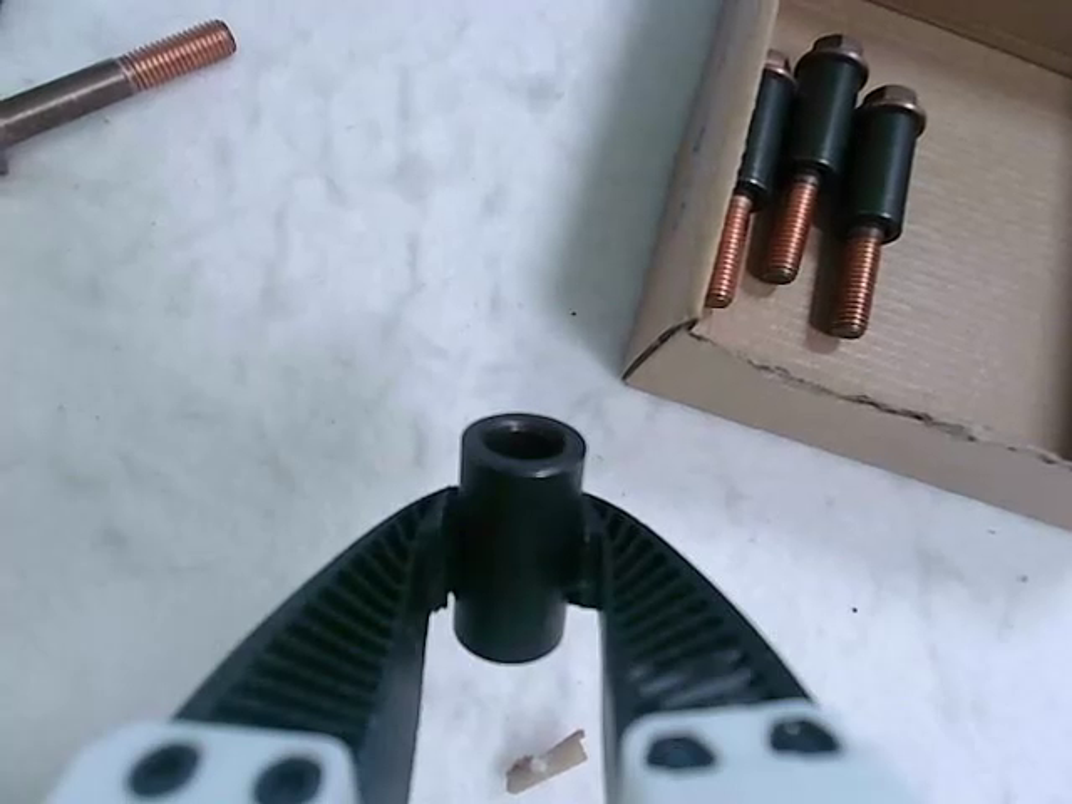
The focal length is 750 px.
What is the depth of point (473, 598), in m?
0.125
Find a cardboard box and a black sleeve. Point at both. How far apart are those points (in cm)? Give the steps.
Cardboard box: at (679, 285), depth ≈ 16.6 cm
Black sleeve: at (521, 555), depth ≈ 12.0 cm
Gap across the image ≈ 6.0 cm
Depth gap = 16.6 - 12.0 = 4.6 cm
Total distance = √(gap across the image² + depth gap²) = √(6.0² + 4.6²) = 7.6 cm
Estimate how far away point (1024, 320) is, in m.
0.225
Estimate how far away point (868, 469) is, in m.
0.206
